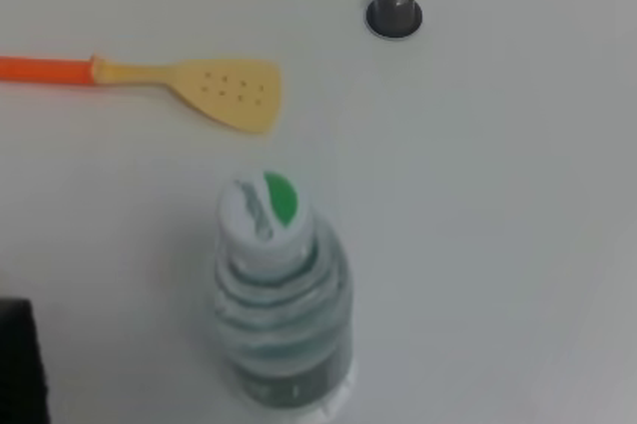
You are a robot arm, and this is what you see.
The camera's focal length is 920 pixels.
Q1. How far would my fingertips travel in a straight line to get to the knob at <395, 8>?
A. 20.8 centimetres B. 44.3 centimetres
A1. B

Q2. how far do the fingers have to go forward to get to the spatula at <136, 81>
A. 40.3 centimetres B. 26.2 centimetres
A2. A

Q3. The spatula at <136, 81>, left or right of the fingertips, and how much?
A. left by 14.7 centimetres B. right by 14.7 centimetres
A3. A

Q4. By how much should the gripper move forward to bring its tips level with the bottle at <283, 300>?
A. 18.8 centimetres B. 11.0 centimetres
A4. A

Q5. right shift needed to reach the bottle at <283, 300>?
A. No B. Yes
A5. A

